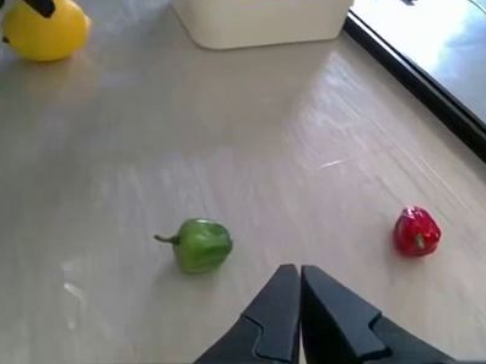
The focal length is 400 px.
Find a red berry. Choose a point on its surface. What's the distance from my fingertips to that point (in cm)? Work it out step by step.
Where the fingertips would meet: pixel (306, 281), depth ≈ 10.9 cm
Red berry: pixel (416, 232), depth ≈ 26.9 cm
Ahead = object depth - fingertip depth = 26.9 - 10.9 = 16.0 cm
Right of the fingertips ≈ 9.0 cm
Down from the fingertips ≈ -0.6 cm
Distance = sqrt(ahead^2 + right^2 + down^2) = sqrt(16.0^2 + 9.0^2 + (-0.6)^2) = 18.4 cm
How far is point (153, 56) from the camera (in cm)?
38.7
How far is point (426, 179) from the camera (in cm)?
33.7
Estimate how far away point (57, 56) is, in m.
0.341
